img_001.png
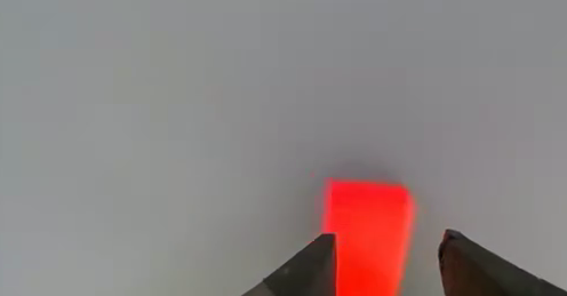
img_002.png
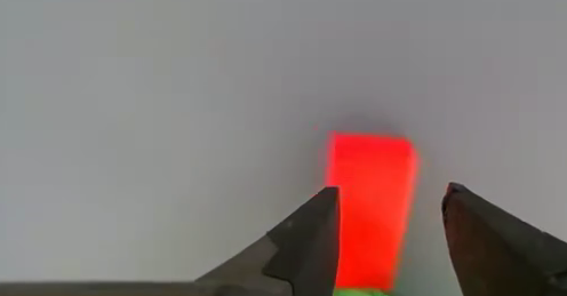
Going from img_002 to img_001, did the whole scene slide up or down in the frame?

down

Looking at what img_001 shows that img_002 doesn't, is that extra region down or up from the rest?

up

